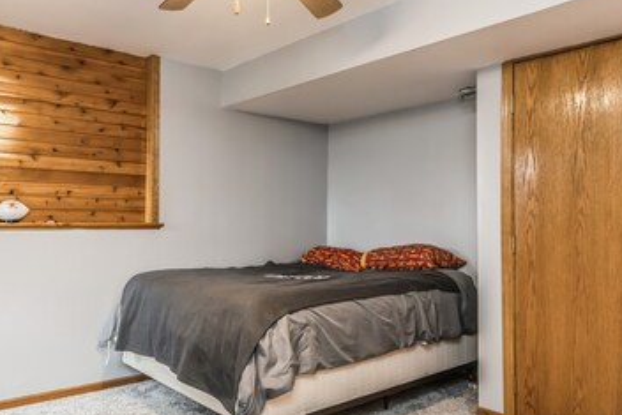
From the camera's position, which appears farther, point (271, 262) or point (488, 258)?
point (271, 262)

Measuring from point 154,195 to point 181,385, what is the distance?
56.2 inches

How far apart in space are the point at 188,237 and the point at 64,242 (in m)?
0.92

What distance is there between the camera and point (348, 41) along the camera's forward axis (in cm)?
311

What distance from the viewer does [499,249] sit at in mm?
3060

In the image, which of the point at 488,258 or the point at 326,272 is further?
the point at 326,272

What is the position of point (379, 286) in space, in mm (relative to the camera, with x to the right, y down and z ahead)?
(360, 440, 2963)

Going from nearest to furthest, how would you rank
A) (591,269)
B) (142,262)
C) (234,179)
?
1. (591,269)
2. (142,262)
3. (234,179)

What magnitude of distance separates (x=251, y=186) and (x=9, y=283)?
77.8 inches

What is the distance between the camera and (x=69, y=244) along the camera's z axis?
3208mm

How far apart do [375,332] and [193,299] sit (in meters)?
0.96

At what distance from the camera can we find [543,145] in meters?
2.90

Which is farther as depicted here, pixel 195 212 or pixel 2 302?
pixel 195 212

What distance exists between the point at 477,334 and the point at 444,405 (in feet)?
1.52

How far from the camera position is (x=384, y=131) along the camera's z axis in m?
4.50

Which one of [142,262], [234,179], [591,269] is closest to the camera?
[591,269]

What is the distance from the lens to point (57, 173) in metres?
3.30

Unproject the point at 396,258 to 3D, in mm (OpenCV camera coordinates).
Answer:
(574, 358, 3743)

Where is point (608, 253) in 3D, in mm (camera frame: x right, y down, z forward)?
(1381, 220, 2659)

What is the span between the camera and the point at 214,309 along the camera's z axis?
2522mm

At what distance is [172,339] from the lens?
2709 millimetres

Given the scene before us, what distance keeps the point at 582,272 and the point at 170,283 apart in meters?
2.15

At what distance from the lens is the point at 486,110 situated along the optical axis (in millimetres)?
3139
